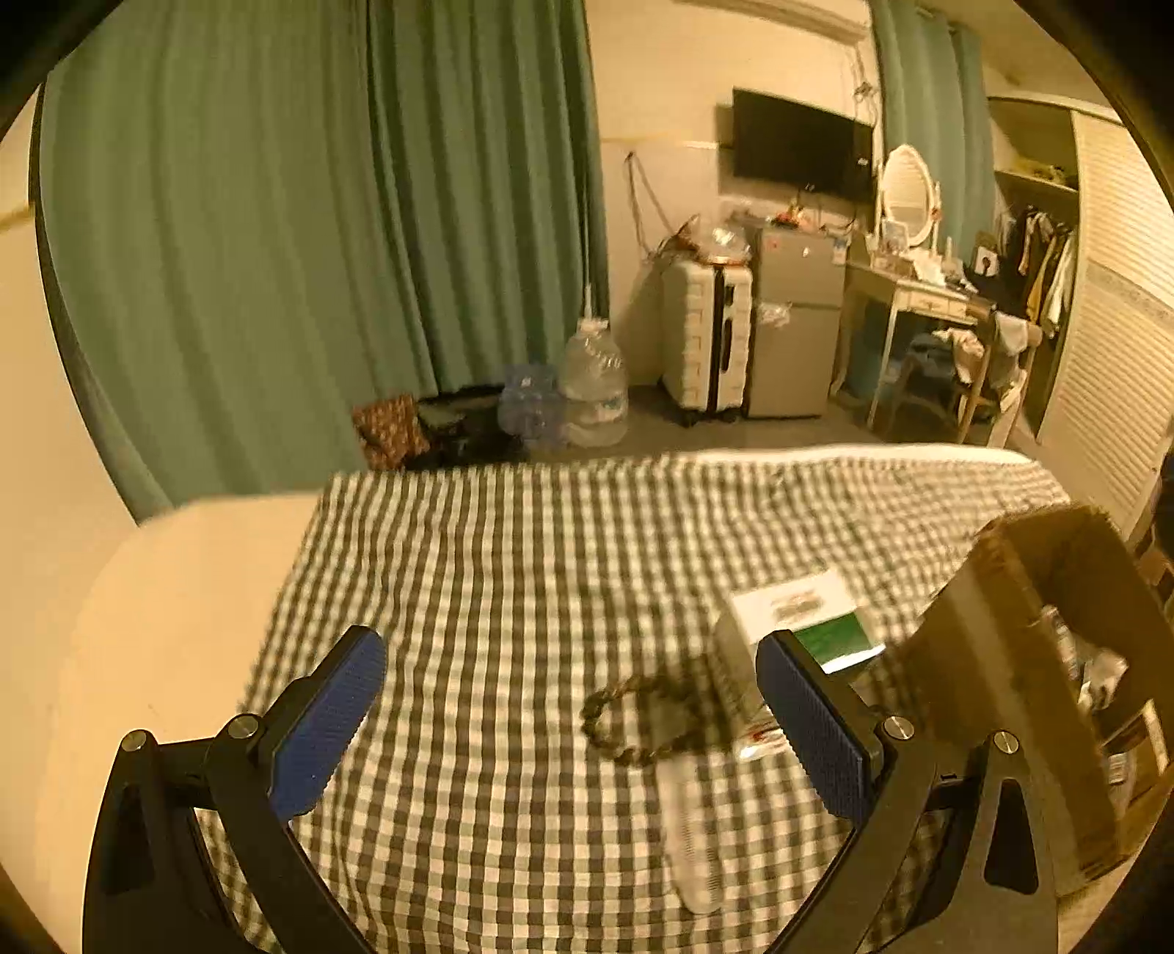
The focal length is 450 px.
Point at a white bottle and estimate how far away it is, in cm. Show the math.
Location: (593, 379)
Opposite edges: (561, 367), (624, 365)
Apparent size = sqrt((624 - 561)^2 + (367 - 365)^2) = 63 px
True size ≈ 21.0 cm
Depth = focal length * true size / apparent size = 450 * 21.0 / 63 = 150.0 cm
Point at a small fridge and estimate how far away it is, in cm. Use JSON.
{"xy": [797, 266], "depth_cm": 133.0}
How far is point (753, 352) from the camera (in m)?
1.540
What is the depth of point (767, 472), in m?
0.443
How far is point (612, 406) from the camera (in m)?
1.523
